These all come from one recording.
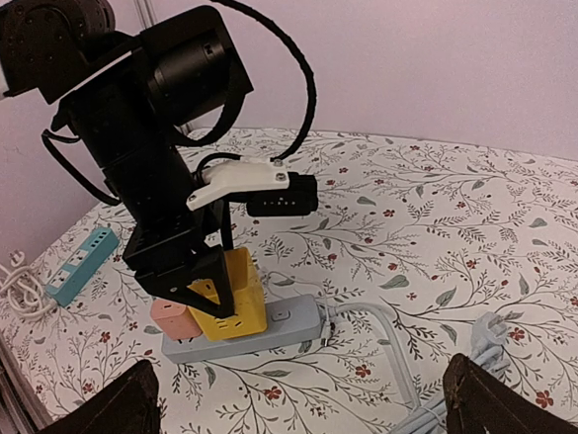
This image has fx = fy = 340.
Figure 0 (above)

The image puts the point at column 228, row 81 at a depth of 19.1 cm.
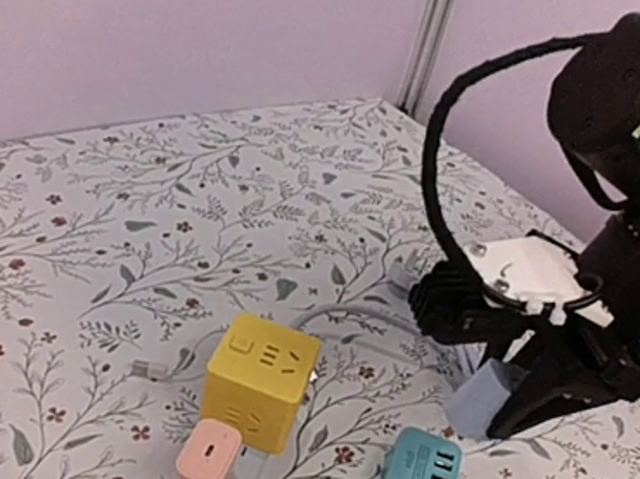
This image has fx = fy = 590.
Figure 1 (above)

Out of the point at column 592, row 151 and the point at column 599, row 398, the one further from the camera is the point at column 599, row 398.
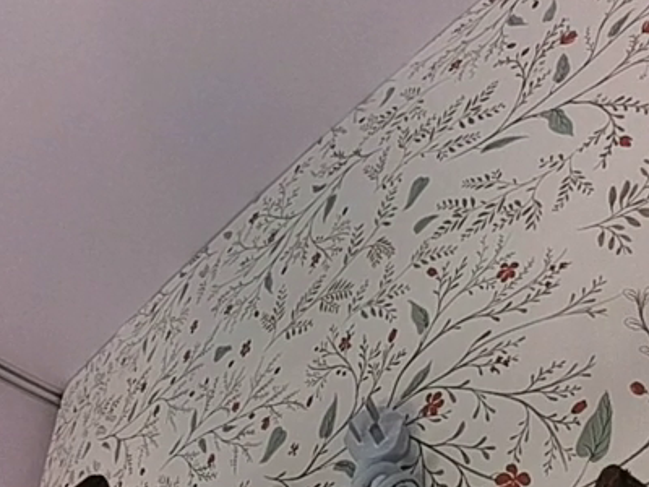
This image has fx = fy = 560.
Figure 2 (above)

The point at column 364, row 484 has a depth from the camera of 27.8 cm.
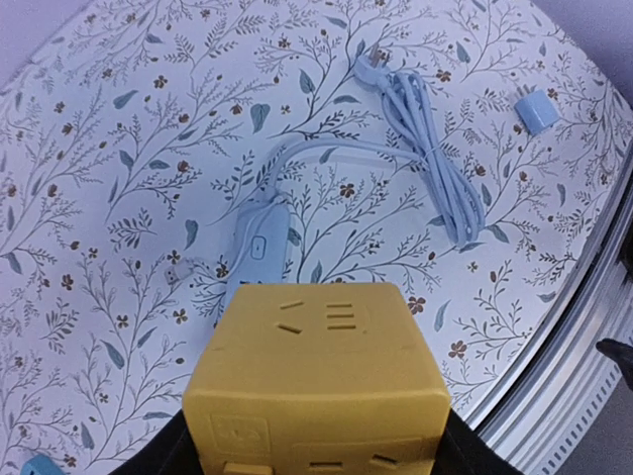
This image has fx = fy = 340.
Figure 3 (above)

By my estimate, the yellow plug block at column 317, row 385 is 6.6 cm from the camera.
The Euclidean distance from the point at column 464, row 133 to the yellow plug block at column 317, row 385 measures 33.8 cm.
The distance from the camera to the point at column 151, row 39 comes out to 33.5 cm.
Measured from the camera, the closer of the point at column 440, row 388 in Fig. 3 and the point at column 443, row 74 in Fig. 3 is the point at column 440, row 388 in Fig. 3.
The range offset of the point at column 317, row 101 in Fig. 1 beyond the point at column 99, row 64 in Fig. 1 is 26.5 cm.
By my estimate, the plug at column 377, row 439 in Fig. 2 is 30.4 cm from the camera.
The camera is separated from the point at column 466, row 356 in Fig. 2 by 31.1 cm.
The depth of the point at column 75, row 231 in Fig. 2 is 71.5 cm.
